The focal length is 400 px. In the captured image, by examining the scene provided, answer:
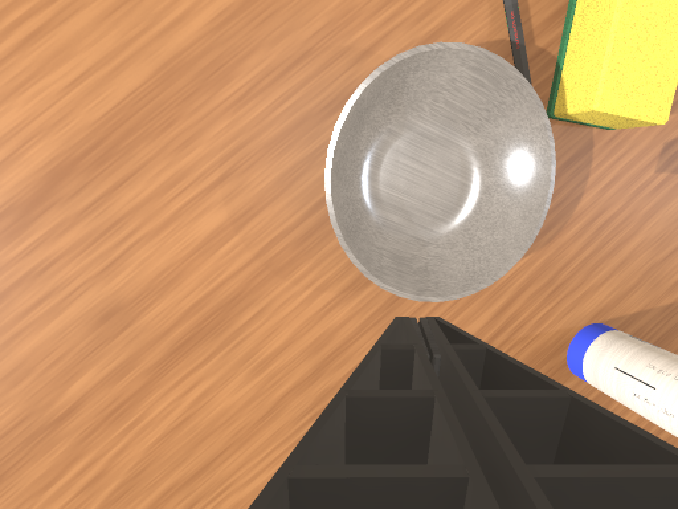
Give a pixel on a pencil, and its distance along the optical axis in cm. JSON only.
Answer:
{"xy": [517, 37], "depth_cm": 24.3}

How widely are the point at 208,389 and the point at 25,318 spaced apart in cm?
10.5

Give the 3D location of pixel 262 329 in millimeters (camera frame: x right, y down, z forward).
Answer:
(-47, 46, 248)

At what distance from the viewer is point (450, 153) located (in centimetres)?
25.1

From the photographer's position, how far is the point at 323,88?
22.8 cm

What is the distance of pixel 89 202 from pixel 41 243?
32 millimetres

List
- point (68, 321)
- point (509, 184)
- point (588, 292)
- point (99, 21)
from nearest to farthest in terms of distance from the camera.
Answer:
point (99, 21) < point (68, 321) < point (509, 184) < point (588, 292)

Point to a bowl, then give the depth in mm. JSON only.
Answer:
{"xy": [440, 171], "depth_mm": 252}

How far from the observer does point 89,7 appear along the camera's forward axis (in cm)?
19.3

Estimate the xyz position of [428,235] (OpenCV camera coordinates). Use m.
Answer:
(0.058, -0.012, 0.259)

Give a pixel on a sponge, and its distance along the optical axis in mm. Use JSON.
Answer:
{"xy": [616, 64], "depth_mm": 226}

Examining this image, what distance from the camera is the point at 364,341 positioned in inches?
10.55

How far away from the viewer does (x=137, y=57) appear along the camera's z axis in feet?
0.664

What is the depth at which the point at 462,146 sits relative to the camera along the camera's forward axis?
25.2 cm

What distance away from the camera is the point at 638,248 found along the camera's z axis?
1.021ft

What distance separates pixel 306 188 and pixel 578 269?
0.703 ft

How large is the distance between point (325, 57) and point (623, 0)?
0.166m

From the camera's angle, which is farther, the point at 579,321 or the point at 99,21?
the point at 579,321

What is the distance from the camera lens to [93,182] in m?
0.209

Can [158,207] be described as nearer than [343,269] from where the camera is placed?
Yes
